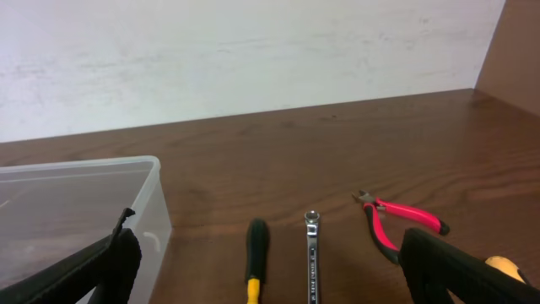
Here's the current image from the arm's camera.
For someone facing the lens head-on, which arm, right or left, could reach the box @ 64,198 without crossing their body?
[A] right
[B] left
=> A
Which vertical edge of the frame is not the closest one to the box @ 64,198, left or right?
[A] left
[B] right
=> B
